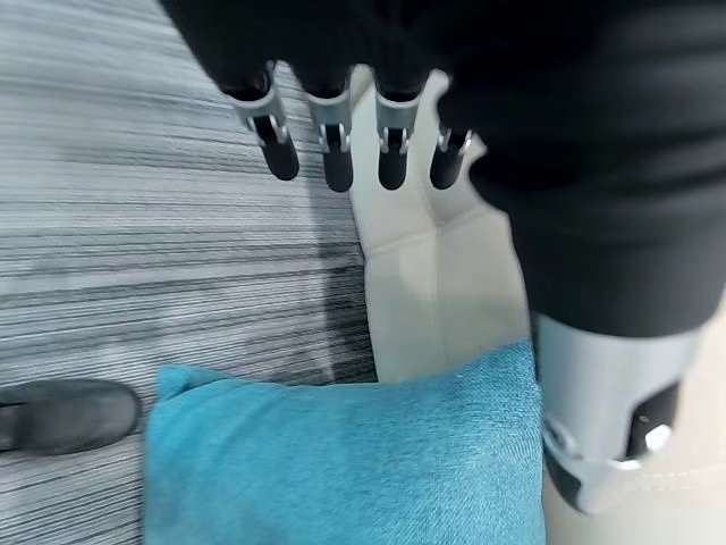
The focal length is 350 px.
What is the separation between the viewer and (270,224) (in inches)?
21.00

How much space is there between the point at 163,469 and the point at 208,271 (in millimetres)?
243

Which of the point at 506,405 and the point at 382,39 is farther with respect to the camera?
the point at 506,405

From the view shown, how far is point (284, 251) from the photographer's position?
1.759 feet

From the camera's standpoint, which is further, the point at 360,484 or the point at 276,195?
the point at 276,195

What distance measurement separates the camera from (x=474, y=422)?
208 millimetres

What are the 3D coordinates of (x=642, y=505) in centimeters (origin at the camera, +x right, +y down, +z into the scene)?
(16.5, 13.0, 21.6)

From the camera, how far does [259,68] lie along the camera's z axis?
0.087 m

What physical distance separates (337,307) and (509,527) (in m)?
0.408

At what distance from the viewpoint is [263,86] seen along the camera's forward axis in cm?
10.0

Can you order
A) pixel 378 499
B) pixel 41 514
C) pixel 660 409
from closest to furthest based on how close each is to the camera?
pixel 660 409 → pixel 378 499 → pixel 41 514

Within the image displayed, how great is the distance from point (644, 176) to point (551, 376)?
0.040 m

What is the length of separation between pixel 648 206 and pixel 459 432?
184mm

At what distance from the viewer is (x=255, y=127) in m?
0.129

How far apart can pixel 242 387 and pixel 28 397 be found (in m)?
0.219

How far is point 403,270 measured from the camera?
47.8 cm

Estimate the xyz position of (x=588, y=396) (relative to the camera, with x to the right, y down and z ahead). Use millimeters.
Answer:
(41, 19, 67)

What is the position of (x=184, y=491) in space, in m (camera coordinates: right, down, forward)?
(-0.169, 0.180, 0.324)

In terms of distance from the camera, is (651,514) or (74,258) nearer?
(651,514)

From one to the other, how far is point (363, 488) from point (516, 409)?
0.102 metres

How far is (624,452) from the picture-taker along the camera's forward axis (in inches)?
2.70

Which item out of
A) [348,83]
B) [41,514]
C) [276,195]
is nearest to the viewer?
[348,83]

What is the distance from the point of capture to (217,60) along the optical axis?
8.3 centimetres
